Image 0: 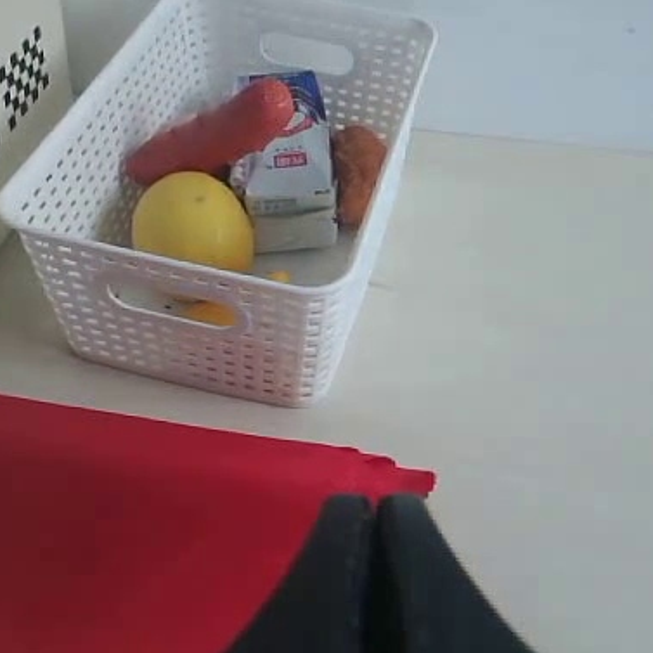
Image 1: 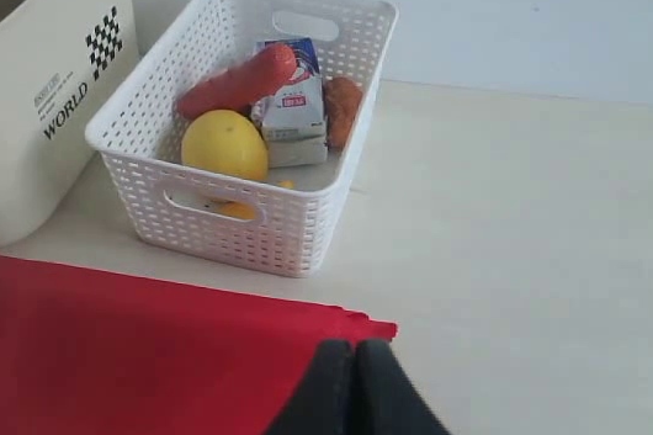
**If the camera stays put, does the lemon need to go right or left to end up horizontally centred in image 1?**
Right

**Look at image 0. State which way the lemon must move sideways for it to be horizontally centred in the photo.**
Right

